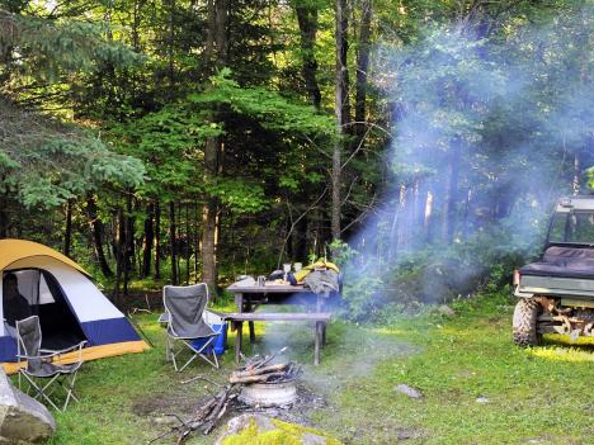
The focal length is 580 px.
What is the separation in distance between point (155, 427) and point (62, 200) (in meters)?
2.57

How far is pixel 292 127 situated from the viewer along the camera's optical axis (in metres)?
9.39

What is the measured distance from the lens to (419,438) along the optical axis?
491 centimetres

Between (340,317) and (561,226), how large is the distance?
3.42 m

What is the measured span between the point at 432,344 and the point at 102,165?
476 cm

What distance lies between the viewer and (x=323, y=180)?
12.3m

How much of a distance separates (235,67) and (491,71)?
15.0ft

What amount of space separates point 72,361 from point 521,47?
993 centimetres

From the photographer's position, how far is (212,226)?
11005 millimetres

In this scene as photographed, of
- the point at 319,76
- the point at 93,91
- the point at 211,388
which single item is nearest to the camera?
the point at 211,388

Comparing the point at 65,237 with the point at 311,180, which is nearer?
the point at 311,180

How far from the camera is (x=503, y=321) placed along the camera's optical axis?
9172 millimetres

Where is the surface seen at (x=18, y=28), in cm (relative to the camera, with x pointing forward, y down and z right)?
(667, -226, -324)

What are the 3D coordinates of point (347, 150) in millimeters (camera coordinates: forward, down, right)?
(12524, -1545, 1066)

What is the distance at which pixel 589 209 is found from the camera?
8118mm

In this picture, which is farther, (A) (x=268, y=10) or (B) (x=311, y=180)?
(A) (x=268, y=10)

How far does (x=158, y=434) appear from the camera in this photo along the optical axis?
5.07m

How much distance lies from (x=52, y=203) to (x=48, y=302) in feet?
9.78

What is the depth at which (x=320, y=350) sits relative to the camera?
294 inches

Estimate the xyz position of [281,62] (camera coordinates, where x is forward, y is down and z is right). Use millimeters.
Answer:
(15004, -4111, -412)

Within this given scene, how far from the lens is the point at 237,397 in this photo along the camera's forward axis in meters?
5.56

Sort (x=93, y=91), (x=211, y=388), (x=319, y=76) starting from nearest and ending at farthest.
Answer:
(x=211, y=388), (x=93, y=91), (x=319, y=76)

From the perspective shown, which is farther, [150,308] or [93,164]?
[150,308]
